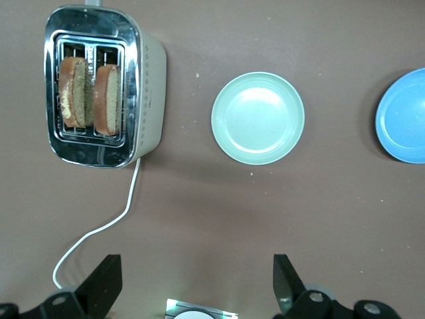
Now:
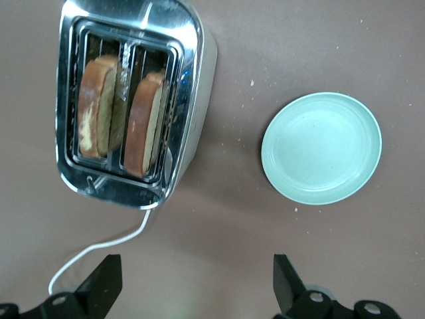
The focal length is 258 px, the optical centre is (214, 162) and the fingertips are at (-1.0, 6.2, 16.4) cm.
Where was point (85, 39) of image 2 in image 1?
[62, 47]
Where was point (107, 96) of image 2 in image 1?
[79, 81]
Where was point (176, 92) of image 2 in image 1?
[127, 74]
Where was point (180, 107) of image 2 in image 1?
[130, 84]
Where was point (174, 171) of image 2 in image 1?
[135, 134]
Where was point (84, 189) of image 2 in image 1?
[71, 158]
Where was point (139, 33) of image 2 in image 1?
[97, 39]
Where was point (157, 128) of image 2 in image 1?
[118, 102]
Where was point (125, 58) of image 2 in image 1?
[90, 56]
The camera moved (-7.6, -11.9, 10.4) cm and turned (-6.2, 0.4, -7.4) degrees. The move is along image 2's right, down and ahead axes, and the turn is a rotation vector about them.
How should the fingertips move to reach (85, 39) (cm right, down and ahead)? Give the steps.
Match in image 1: (62, 47)
Lens distortion: small
Corrected for the turn = (62, 47) rotated by (6.2, -0.4, 7.4) degrees = (69, -9)
Disparity in y = -9 - 39 = -48 px
Pixels from centre = -9 - 162 = -171 px
Depth = (focal length * move down - pixels from centre * move ahead) / disparity = (258 * (-11.9) - (-171) * 10.4) / (-48) = (-3070.2 - (-1778.4)) / (-48) = -1291.8 / (-48) = 26.9 cm
Right of the camera ≈ -13.6 cm
Down from the camera ≈ -12.9 cm
Offset = (right, down, depth) - fingertips = (-13.6, -12.9, 26.9) - (-1.0, 6.2, 16.4) = (-12.6, -19.1, 10.5) cm
Between the fingers? no
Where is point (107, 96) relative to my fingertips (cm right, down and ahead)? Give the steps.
Match in image 1: (79, 81)
Lens distortion: small
Corrected for the turn = (79, 81) rotated by (6.2, -0.4, 7.4) degrees = (85, 31)
Disparity in y = 31 - 96 = -65 px
Pixels from centre = 31 - 162 = -131 px
Depth = (focal length * move down - pixels from centre * move ahead) / disparity = (258 * (-11.9) - (-131) * 10.4) / (-65) = (-3070.2 - (-1362.4)) / (-65) = -1707.8 / (-65) = 26.3 cm
Right of the camera = (x - centre x) * depth / focal length = (107 - 214) * 26.3 / 258 = -10.9 cm
Down from the camera = (y - centre y) * depth / focal length = (96 - 162) * 26.3 / 258 = -6.7 cm
Offset = (right, down, depth) - fingertips = (-10.9, -6.7, 26.3) - (-1.0, 6.2, 16.4) = (-9.9, -12.9, 9.9) cm
Between the fingers? no
